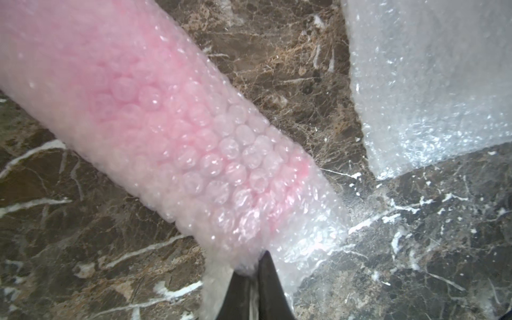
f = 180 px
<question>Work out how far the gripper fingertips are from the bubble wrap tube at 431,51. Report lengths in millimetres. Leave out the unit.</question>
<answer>241</answer>
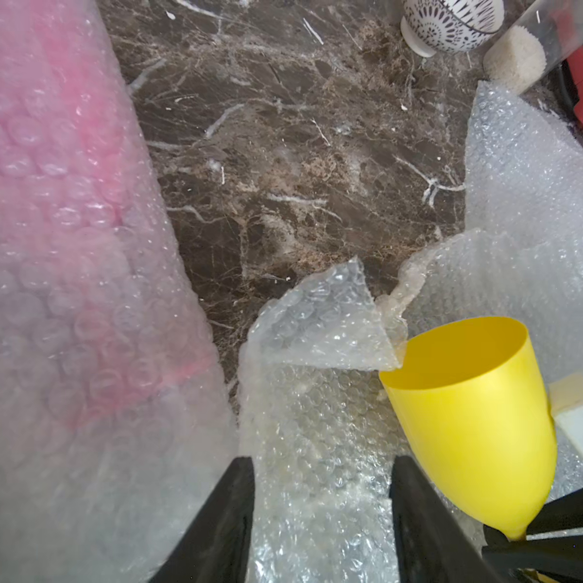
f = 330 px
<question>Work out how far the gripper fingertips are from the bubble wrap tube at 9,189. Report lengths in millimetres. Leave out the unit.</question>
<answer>127</answer>
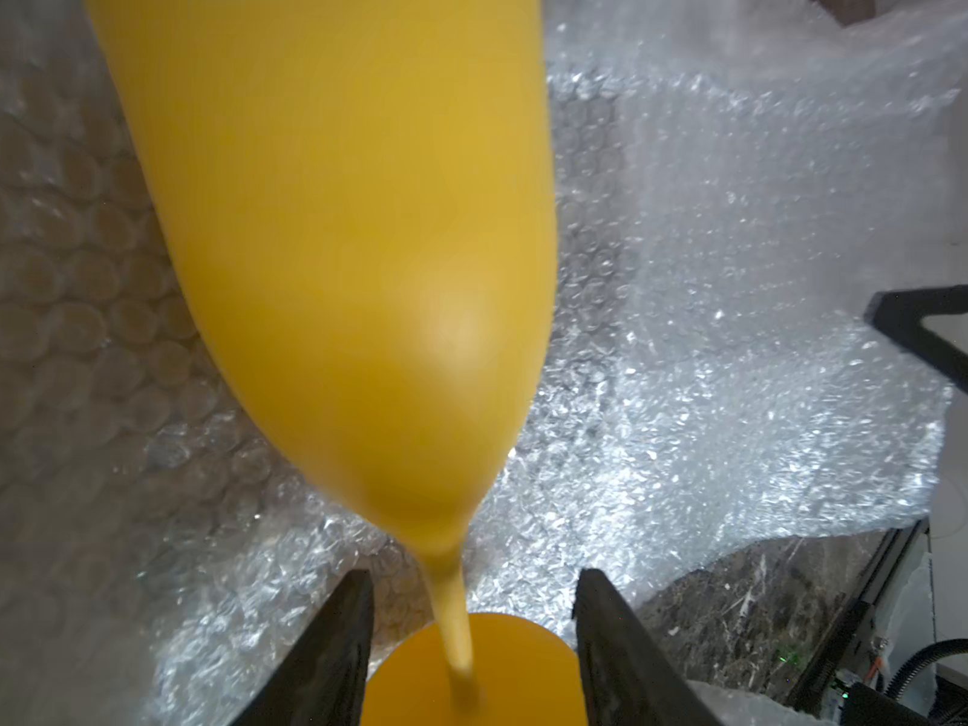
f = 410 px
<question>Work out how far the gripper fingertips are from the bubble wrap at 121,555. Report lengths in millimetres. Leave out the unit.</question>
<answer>92</answer>
